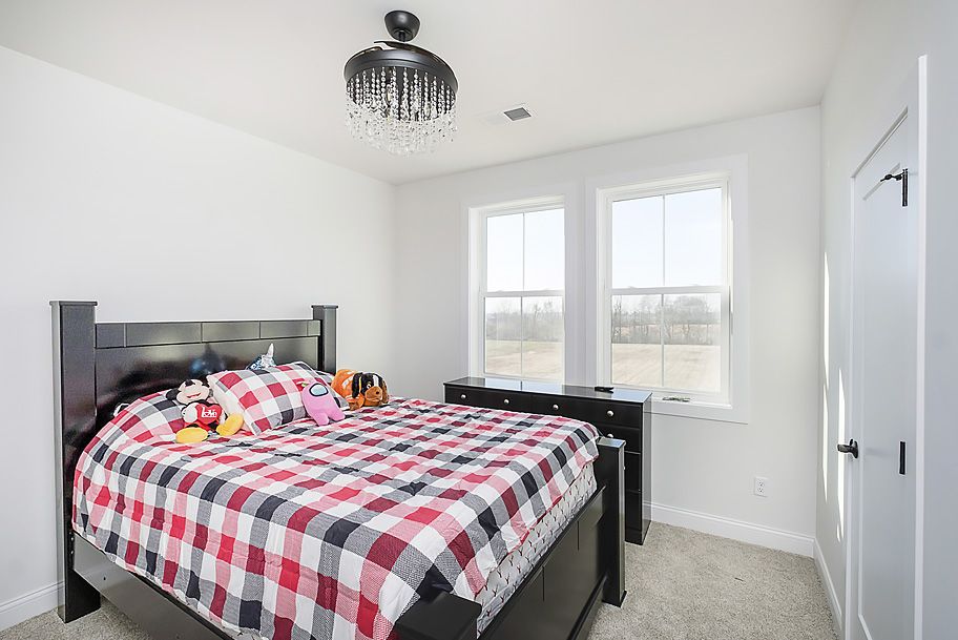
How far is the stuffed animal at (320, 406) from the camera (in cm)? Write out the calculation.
Edge pixels: (309, 383), (330, 423)
Actual size ≈ 24.6 cm
Size in pixels = √((330 - 309)² + (423 - 383)²) = 45 px
Focal length ≈ 490 px
Depth = focal length · actual size / size in pixels = 490 · 24.6 / 45 = 267.9 cm
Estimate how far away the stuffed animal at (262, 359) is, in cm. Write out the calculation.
Edge pixels: (247, 369), (273, 344)
Actual size ≈ 22.2 cm
Size in pixels = √((273 - 247)² + (369 - 344)²) = 36 px
Depth = focal length · actual size / size in pixels = 490 · 22.2 / 36 = 302.2 cm
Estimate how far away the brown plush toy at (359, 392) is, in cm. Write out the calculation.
Edge pixels: (331, 386), (386, 386)
Actual size ≈ 33.7 cm
Size in pixels = 386 - 331 = 55 px
Depth = focal length · actual size / size in pixels = 490 · 33.7 / 55 = 300.2 cm
